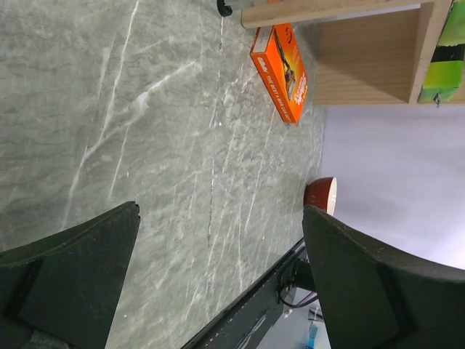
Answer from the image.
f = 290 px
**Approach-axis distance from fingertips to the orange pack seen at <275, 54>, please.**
302 mm.

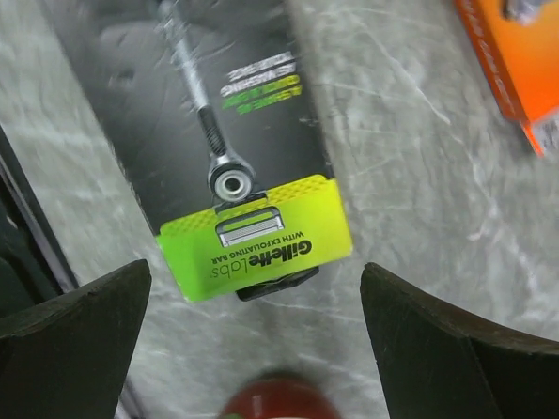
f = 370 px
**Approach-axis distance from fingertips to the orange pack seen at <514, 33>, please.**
114 mm.

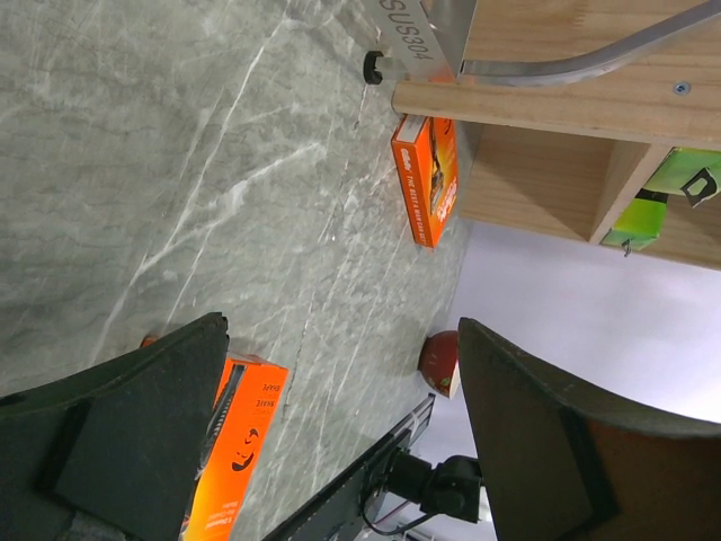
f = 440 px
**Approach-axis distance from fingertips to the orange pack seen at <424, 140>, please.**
273 mm.

